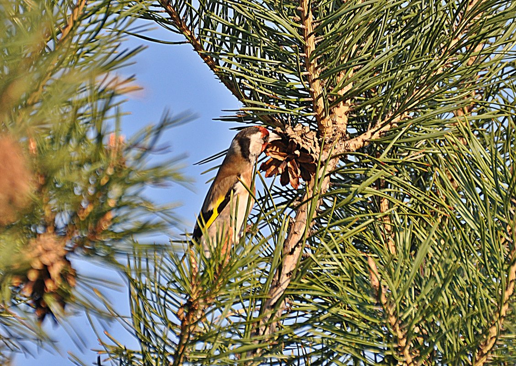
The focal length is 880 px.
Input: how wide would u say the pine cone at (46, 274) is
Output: Looks like 40 millimetres.
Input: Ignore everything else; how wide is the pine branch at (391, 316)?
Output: That'd be about 8 millimetres.
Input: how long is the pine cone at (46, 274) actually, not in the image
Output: It comes to about 58 millimetres.
